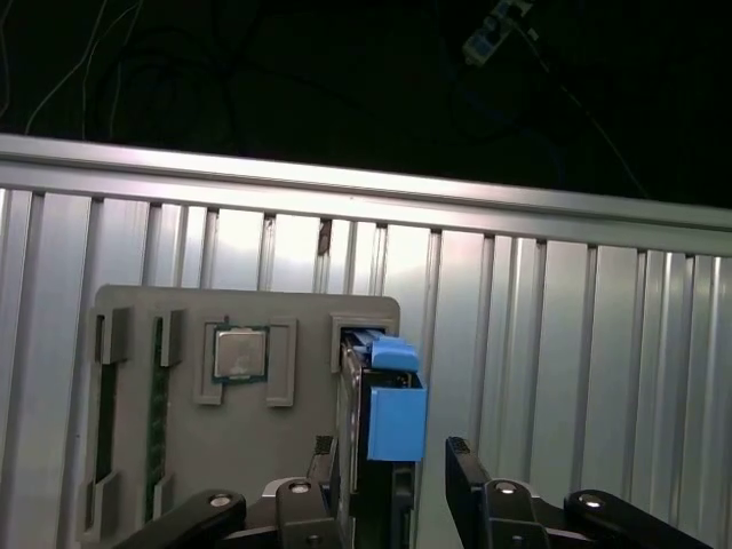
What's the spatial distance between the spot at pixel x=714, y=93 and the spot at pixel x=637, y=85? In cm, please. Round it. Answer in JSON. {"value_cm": 22}
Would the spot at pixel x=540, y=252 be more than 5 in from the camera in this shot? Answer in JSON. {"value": true}
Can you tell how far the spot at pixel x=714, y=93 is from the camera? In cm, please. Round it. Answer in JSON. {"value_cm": 121}
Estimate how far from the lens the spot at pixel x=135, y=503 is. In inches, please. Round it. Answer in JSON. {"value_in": 12}
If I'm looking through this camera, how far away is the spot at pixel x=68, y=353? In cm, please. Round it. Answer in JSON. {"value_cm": 31}
